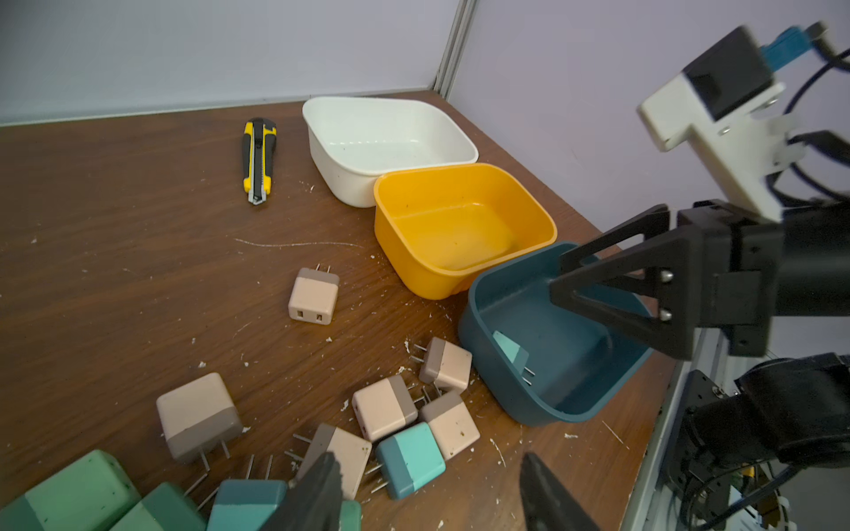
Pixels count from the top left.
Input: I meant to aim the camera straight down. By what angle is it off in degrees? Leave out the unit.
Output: 45
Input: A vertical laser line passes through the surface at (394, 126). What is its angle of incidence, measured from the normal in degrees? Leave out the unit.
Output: 74
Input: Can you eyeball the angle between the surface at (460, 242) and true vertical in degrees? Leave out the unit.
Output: 89
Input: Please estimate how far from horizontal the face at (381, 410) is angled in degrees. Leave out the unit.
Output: 2
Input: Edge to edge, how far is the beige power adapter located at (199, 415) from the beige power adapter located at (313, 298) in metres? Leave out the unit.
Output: 0.08
